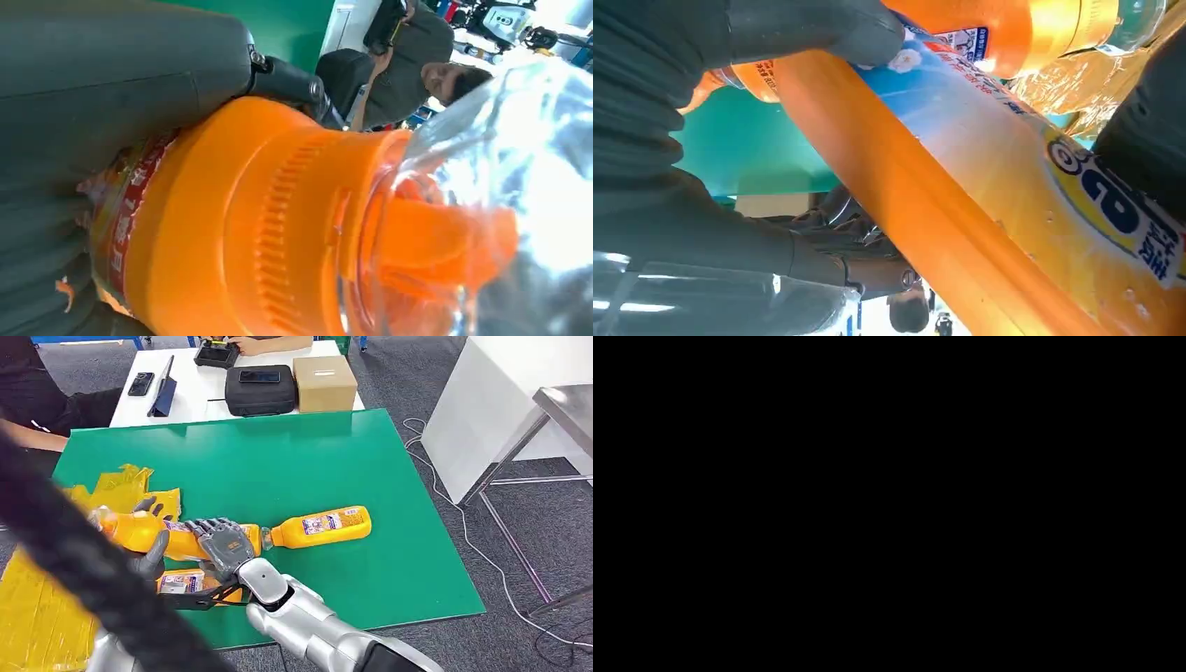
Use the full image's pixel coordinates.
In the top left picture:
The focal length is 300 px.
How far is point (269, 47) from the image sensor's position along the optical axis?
516 millimetres

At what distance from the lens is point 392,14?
0.99 m

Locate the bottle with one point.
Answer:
(265,231)
